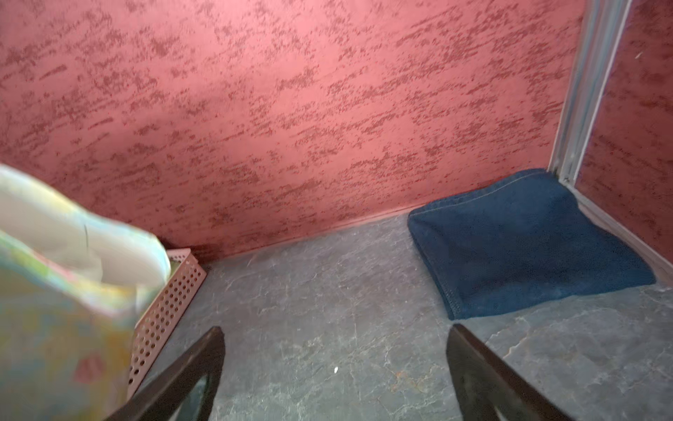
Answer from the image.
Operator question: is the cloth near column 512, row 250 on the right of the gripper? yes
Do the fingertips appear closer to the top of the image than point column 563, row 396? yes
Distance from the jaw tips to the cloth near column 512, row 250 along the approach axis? around 229mm
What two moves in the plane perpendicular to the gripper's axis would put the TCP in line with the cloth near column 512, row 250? right by 280mm; down by 134mm
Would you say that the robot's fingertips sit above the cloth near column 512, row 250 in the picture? no
